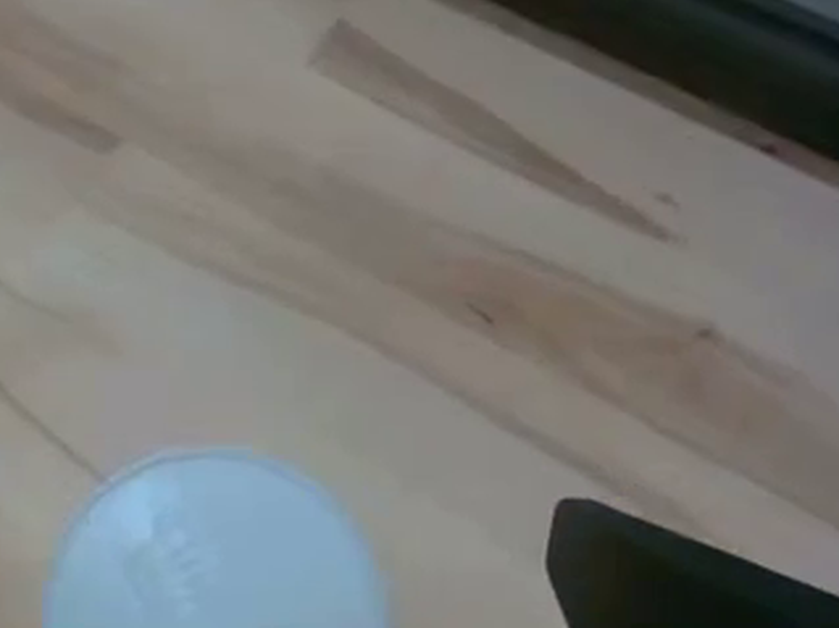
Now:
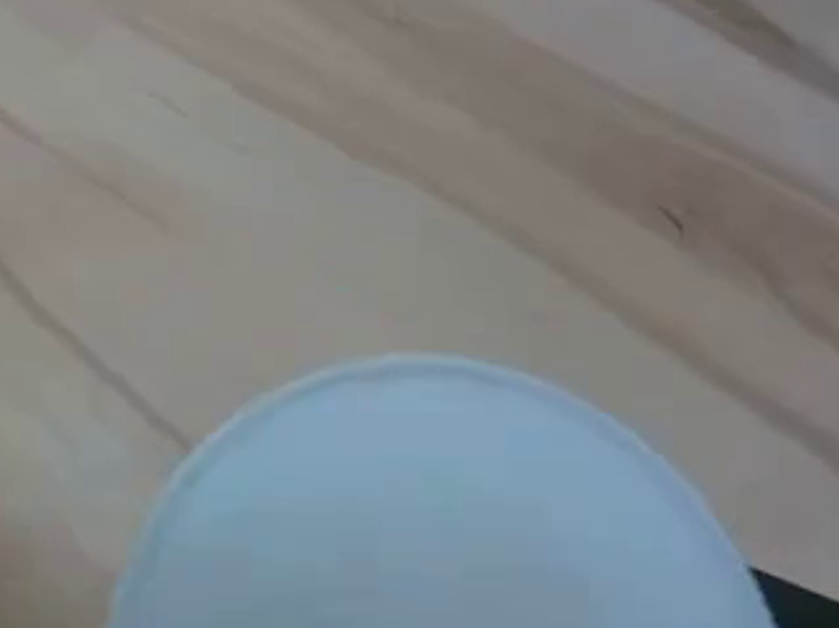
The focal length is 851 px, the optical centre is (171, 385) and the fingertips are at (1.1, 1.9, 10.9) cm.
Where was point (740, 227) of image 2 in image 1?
[536, 318]
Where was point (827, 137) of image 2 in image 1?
[600, 245]
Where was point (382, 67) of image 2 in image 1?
[267, 222]
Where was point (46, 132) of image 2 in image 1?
[26, 290]
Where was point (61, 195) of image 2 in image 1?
[39, 334]
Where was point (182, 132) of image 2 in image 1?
[122, 282]
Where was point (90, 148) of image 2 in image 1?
[58, 299]
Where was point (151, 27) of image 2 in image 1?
[99, 208]
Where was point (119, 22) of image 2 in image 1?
[77, 206]
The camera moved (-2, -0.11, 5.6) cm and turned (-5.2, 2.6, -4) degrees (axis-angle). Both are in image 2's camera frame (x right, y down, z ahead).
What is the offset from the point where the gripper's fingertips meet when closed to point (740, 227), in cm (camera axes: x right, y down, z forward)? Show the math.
Match in image 1: (536, 318)
Lens distortion: small
With the camera's turn undone = (536, 318) rotated by (5.2, -2.6, 4) degrees = (501, 266)
Shift in x = 501 - 740 = -239 px
Pixels from centre = 501 - 171 = 330 px
Depth = (focal length · move right - pixels from centre · move ahead) / shift = (851 · (-2) - 330 · 5.6) / (-239) = (-1702 - 1848) / (-239) = -3550 / (-239) = 14.9 cm
Right of the camera = (x - centre x) · depth / focal length = (740 - 171) · 14.9 / 851 = 10.0 cm
Down from the camera = (y - centre y) · depth / focal length = (227 - 385) · 14.9 / 851 = -2.8 cm
Offset = (right, down, depth) - fingertips = (10.0, -2.8, 14.9) - (1.1, 1.9, 10.9) = (8.9, -4.7, 4.0) cm
Between the fingers? no
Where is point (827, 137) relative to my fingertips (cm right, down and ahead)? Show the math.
Match in image 1: (600, 245)
Lens distortion: small
With the camera's turn undone = (600, 245) rotated by (5.2, -2.6, 4) degrees = (571, 197)
Shift in x = 571 - 827 = -256 px
Pixels from centre = 571 - 171 = 400 px
Depth = (focal length · move right - pixels from centre · move ahead) / shift = (851 · (-2) - 400 · 5.6) / (-256) = (-1702 - 2240) / (-256) = -3942 / (-256) = 15.4 cm
Right of the camera ≈ 12.0 cm
Down from the camera ≈ -4.6 cm
Offset = (right, down, depth) - fingertips = (12.0, -4.6, 15.4) - (1.1, 1.9, 10.9) = (10.9, -6.5, 4.5) cm
Between the fingers? no
